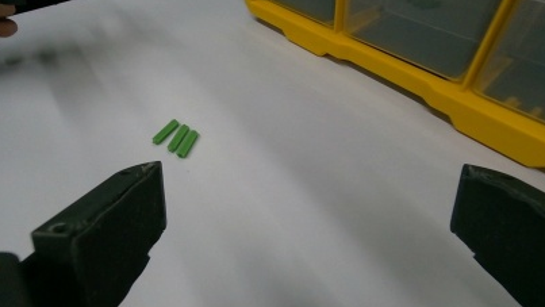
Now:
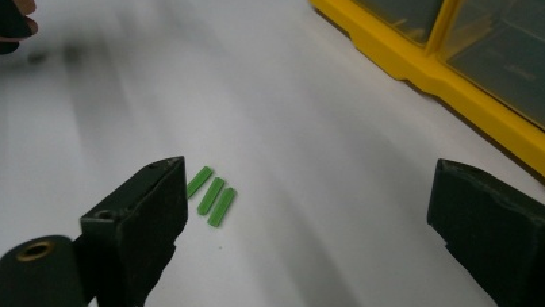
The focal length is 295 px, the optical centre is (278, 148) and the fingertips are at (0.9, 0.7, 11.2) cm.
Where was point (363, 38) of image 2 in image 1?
[293, 30]
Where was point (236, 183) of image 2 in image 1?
[199, 129]
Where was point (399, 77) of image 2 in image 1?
[321, 53]
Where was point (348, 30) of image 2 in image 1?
[281, 27]
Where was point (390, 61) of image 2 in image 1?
[313, 42]
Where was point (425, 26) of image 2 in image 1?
[331, 13]
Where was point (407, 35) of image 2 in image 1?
[323, 22]
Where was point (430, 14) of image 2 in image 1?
[333, 2]
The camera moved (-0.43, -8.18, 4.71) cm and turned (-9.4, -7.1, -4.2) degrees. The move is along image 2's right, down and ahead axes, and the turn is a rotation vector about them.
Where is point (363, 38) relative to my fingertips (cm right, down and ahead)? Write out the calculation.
Same point in image 1: (293, 30)
Lens distortion: small
Corrected for the turn = (293, 30) rotated by (9.4, 7.1, 4.2) degrees = (345, -30)
Parallax in y = -30 - 38 = -68 px
Pixels from centre = -30 - 148 = -178 px
Depth = (focal length · move down - pixels from centre · move ahead) / parallax = (295 · (-8.18) - (-178) · 4.71) / (-68) = (-2413.1 - (-838.38)) / (-68) = -1574.72 / (-68) = 23.2 cm
Right of the camera = (x - centre x) · depth / focal length = (363 - 278) · 23.2 / 295 = 6.7 cm
Down from the camera = (y - centre y) · depth / focal length = (38 - 148) · 23.2 / 295 = -8.7 cm
Offset = (right, down, depth) - fingertips = (6.7, -8.7, 23.2) - (0.9, 0.7, 11.2) = (5.8, -9.4, 12.0) cm
Between the fingers? no
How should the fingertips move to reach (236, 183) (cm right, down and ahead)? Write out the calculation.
Same point in image 1: (199, 129)
Lens distortion: small
Corrected for the turn = (199, 129) rotated by (9.4, 7.1, 4.2) degrees = (239, 76)
Parallax in y = 76 - 183 = -107 px
Pixels from centre = 76 - 148 = -72 px
Depth = (focal length · move down - pixels from centre · move ahead) / parallax = (295 · (-8.18) - (-72) · 4.71) / (-107) = (-2413.1 - (-339.12)) / (-107) = -2073.98 / (-107) = 19.4 cm
Right of the camera = (x - centre x) · depth / focal length = (236 - 278) · 19.4 / 295 = -2.8 cm
Down from the camera = (y - centre y) · depth / focal length = (183 - 148) · 19.4 / 295 = 2.3 cm
Offset = (right, down, depth) - fingertips = (-2.8, 2.3, 19.4) - (0.9, 0.7, 11.2) = (-3.7, 1.6, 8.2) cm
Between the fingers? no
